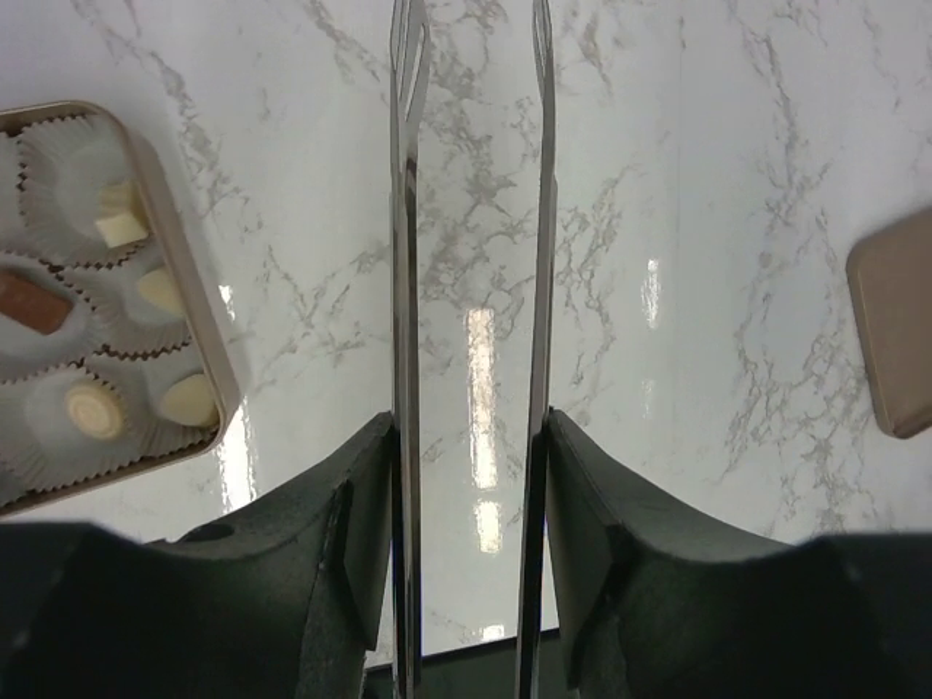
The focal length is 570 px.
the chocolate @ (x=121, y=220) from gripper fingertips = 24.8 centimeters.
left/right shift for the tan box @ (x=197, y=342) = Left: 14.1 centimeters.
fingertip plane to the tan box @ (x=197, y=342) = 10.9 centimeters.
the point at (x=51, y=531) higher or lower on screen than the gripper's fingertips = Lower.
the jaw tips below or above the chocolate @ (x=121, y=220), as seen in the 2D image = Below.
